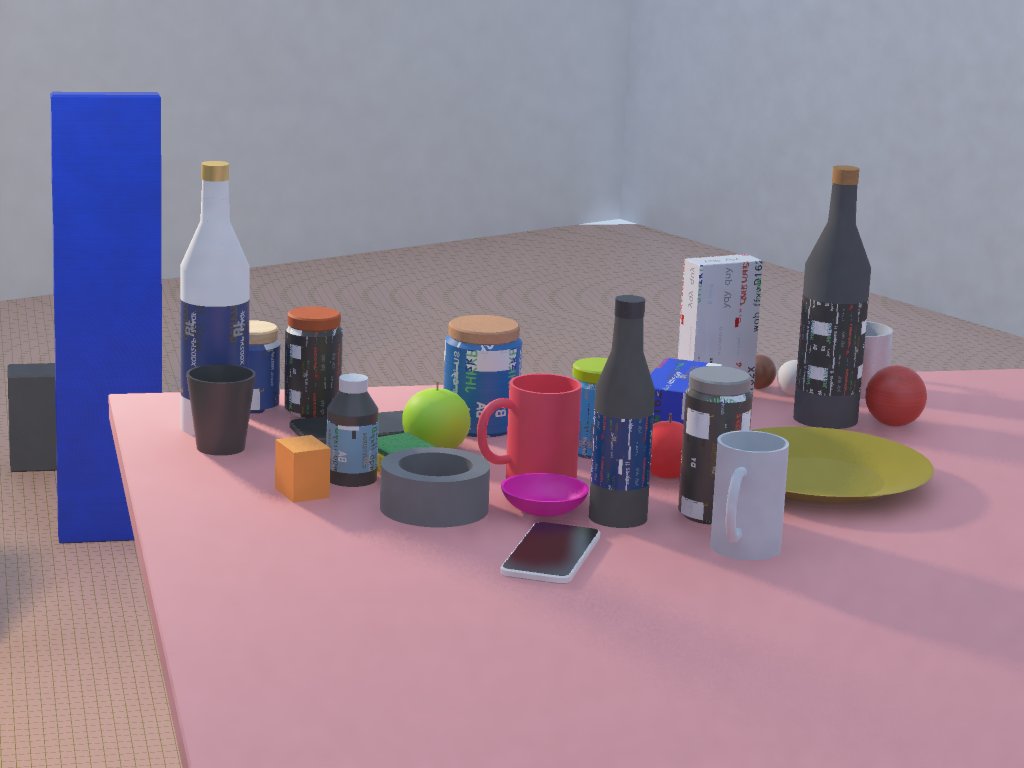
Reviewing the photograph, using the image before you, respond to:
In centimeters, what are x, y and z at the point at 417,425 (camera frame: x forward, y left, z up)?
(246.2, 10.3, -4.5)

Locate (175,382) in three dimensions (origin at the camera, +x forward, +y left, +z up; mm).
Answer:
(5445, 808, 4)

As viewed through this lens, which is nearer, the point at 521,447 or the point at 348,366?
the point at 521,447

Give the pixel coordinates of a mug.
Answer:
(537, 425)

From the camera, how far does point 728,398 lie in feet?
7.439

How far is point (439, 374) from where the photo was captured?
5601 millimetres

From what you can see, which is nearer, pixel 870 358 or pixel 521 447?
pixel 521 447

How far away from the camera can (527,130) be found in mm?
7099

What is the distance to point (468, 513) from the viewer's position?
2.276 m

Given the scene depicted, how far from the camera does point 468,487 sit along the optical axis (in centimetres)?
226.8

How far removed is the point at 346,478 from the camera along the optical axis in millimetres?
2372

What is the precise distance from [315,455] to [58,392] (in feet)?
6.813

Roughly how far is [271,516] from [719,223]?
4.906 m

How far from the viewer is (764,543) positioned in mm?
2212

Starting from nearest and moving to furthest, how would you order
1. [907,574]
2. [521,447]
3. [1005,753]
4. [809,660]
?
1. [1005,753]
2. [809,660]
3. [907,574]
4. [521,447]

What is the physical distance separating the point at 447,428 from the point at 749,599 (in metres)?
0.478

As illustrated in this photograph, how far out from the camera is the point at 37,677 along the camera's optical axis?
3776mm

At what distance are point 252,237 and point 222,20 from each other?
2.097 ft
